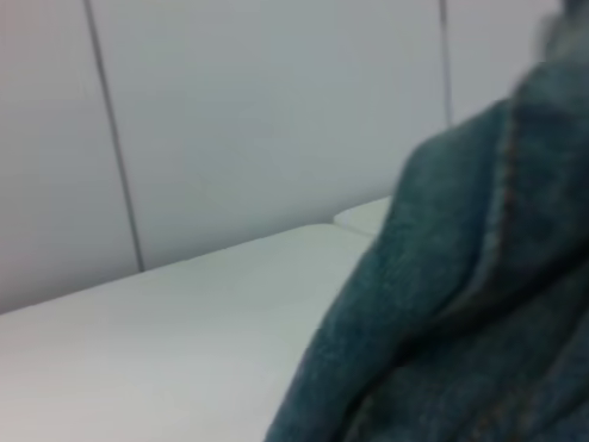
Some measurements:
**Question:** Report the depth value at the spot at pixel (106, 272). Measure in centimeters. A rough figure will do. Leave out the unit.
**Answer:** 64

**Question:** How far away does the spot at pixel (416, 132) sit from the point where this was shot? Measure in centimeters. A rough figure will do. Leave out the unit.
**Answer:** 77

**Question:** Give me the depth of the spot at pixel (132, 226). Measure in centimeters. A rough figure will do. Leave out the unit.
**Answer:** 64

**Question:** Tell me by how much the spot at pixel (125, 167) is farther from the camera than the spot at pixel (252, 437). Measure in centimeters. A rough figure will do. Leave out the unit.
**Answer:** 23

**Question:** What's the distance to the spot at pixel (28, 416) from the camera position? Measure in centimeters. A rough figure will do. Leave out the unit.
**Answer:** 43

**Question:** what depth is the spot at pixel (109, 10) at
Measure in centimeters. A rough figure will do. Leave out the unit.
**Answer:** 59

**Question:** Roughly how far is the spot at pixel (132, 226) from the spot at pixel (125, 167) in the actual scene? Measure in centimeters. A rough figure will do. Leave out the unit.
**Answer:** 5

